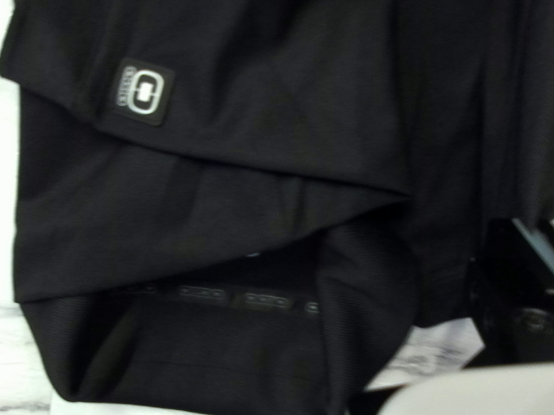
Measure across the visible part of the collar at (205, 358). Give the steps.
Real span ≈ 16.0 cm
Opposite edges: (61, 396), (416, 305)
Span in the image = sqrt((416 - 61)^2 + (396 - 305)^2) = 366 px
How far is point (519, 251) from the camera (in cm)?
13.4
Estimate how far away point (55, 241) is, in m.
0.212
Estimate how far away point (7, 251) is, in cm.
23.8
